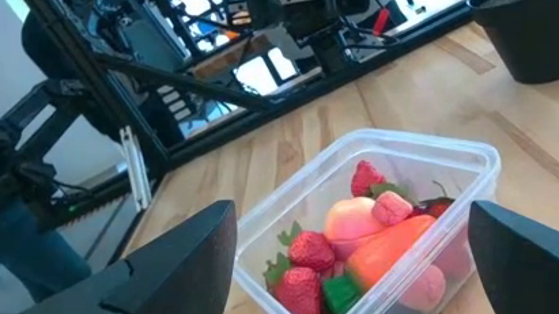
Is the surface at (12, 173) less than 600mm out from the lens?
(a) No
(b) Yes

(a) No

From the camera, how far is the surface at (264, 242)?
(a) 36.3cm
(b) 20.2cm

(a) 36.3cm

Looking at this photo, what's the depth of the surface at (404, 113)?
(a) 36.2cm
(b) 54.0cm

(b) 54.0cm

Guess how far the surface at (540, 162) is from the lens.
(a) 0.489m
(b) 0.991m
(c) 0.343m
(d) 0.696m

(c) 0.343m

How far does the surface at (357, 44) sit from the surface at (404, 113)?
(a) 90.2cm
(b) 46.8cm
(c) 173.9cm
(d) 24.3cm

(d) 24.3cm

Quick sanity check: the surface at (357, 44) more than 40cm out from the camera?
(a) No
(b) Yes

(b) Yes

